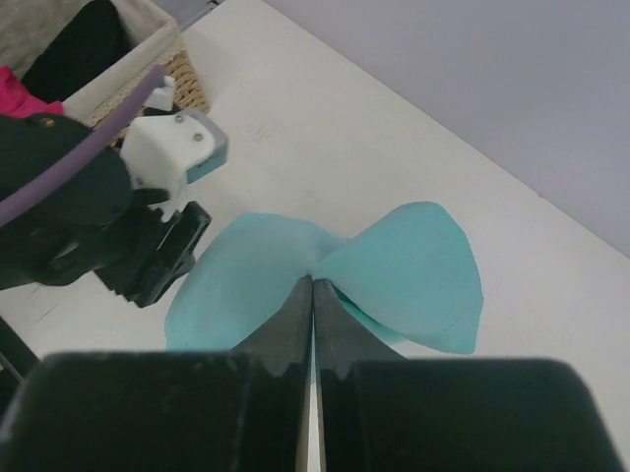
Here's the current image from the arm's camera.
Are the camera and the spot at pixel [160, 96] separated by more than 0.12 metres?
Yes
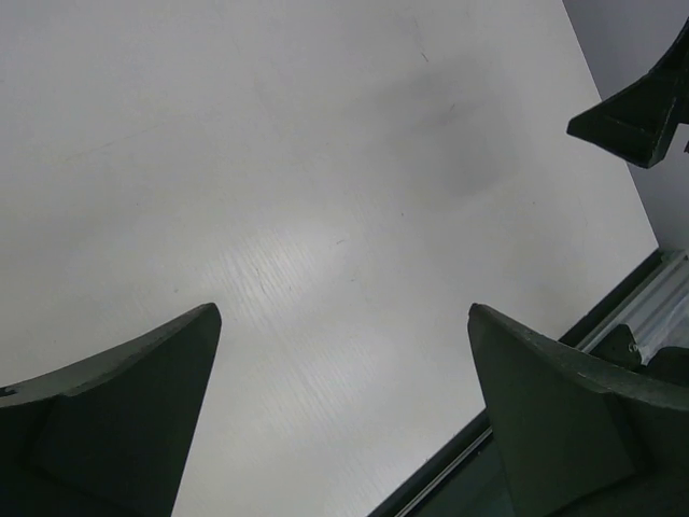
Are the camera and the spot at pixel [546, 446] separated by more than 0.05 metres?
Yes
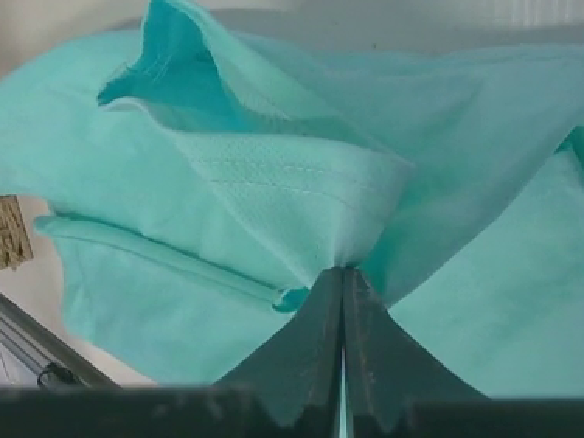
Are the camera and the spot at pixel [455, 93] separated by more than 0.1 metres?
Yes
